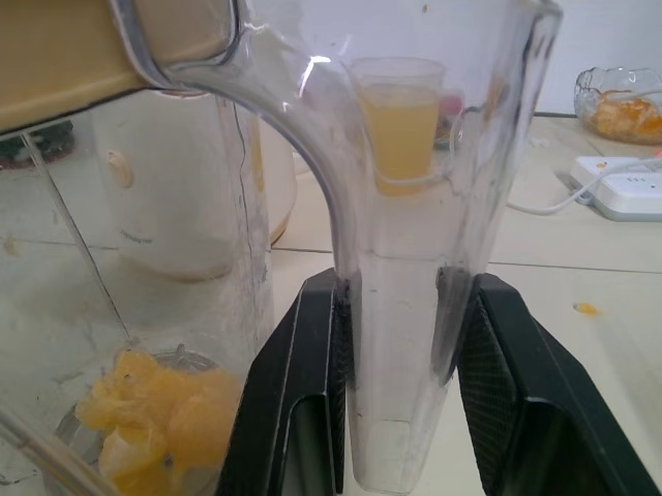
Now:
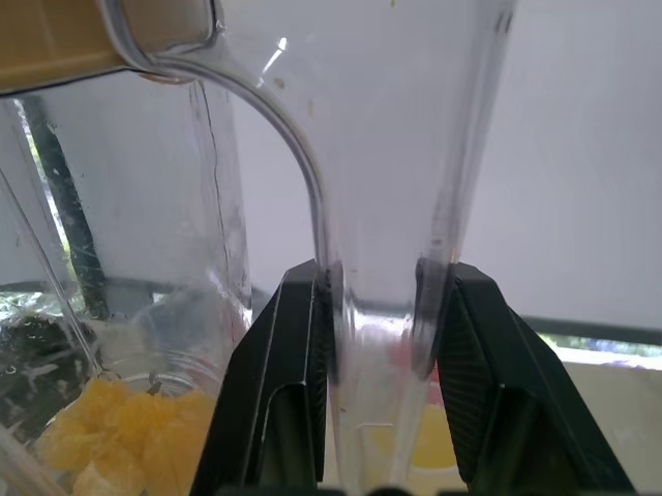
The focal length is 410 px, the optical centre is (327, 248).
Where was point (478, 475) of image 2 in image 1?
on the gripper
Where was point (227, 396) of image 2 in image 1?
on the gripper
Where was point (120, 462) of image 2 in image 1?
moved
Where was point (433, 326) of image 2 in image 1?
on the gripper
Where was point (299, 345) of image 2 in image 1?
on the gripper
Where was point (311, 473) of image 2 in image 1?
on the gripper
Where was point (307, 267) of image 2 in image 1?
on the gripper
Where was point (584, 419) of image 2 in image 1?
on the gripper
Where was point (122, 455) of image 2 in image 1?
moved
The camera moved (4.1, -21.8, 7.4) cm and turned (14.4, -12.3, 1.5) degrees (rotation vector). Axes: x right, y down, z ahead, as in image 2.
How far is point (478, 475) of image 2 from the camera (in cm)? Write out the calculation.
Same point in image 1: it moves with the camera, so can't triangulate
Estimated depth ~ 6.8 cm
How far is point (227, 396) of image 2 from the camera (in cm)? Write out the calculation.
Same point in image 1: it moves with the camera, so can't triangulate
Estimated depth ~ 6.1 cm
